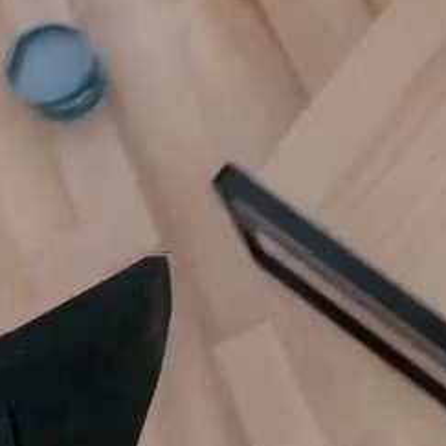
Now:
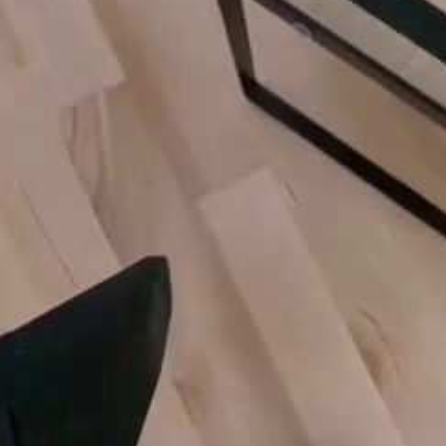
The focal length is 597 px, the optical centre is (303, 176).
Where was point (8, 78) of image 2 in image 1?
[68, 239]
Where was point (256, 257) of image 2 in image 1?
[257, 396]
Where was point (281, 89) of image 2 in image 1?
[284, 254]
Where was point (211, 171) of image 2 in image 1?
[225, 322]
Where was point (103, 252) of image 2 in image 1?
hidden
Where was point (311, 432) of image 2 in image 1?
out of view
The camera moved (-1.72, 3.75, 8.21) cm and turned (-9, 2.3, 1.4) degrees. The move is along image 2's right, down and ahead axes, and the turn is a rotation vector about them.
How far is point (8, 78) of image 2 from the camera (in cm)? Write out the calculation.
In image 1: (68, 239)
Lens distortion: small
Corrected for the turn = (68, 239) rotated by (9, -2.3, -1.4) degrees = (42, 151)
Shift in y = 151 - 78 = 73 px
Pixels from centre = 151 - 176 = -25 px
Depth = (focal length * move down - pixels from centre * move ahead) / shift = (597 * 3.75 - (-25) * 8.21) / 73 = (2238.75 - (-205.25)) / 73 = 2444 / 73 = 33.5 cm
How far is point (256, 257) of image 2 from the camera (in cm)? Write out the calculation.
In image 1: (257, 396)
Lens distortion: small
Corrected for the turn = (257, 396) rotated by (9, -2.3, -1.4) degrees = (239, 296)
Shift in y = 296 - 257 = 39 px
Pixels from centre = 296 - 176 = 120 px
Depth = (focal length * move down - pixels from centre * move ahead) / shift = (597 * 3.75 - 120 * 8.21) / 39 = (2238.75 - 985.2) / 39 = 1253.55 / 39 = 32.1 cm
